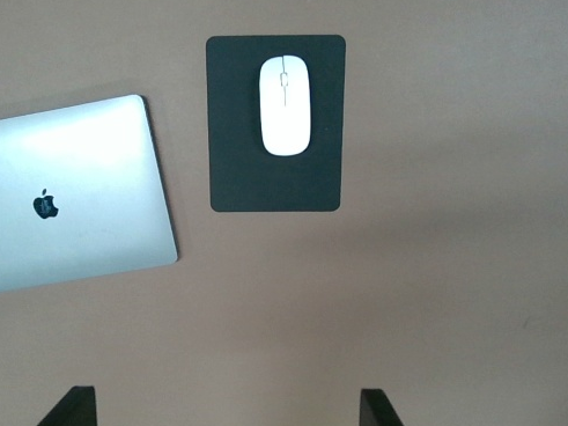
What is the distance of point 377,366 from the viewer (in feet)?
2.053

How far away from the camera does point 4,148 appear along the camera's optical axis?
537 mm

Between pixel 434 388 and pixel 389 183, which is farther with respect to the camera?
pixel 434 388

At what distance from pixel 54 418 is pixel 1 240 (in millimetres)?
533

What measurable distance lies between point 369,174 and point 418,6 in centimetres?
19.9

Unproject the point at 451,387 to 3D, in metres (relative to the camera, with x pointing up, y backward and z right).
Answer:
(-0.249, -0.638, 0.239)

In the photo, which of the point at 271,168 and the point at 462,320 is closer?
the point at 271,168

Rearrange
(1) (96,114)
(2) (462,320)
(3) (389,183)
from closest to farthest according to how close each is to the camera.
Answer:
(1) (96,114)
(3) (389,183)
(2) (462,320)

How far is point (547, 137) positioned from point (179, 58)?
462mm

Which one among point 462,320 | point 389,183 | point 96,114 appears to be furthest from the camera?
point 462,320

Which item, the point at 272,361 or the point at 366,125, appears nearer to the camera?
the point at 366,125

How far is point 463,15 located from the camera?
54.9 cm

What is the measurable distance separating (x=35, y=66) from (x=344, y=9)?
373mm

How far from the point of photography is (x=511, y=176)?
0.587 metres

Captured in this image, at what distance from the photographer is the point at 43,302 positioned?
581mm

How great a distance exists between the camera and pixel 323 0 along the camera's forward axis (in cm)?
53.7

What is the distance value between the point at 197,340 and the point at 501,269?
0.421 m

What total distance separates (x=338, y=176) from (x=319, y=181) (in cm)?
2.4

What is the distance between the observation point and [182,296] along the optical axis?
1.939 feet

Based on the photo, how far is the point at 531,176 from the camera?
589 mm

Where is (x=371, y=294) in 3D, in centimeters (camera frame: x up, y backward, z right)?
(-11.0, -60.6, 11.7)

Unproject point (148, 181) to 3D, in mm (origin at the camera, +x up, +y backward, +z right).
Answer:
(39, -551, -169)

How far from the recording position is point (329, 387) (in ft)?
2.059
